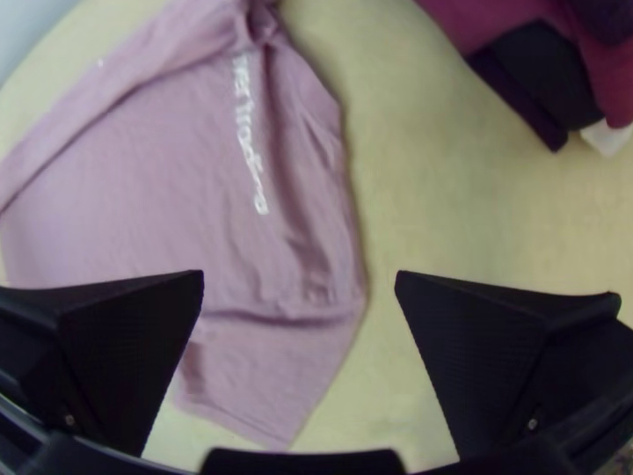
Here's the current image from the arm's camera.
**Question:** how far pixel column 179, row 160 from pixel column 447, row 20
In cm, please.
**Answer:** 22.0

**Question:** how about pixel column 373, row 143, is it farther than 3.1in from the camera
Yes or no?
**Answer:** Yes

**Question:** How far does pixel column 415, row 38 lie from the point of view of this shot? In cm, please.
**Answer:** 17.4

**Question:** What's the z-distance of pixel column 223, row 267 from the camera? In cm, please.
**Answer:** 22.6

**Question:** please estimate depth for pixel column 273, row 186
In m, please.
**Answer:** 0.210

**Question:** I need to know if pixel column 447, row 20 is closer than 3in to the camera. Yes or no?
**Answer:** No

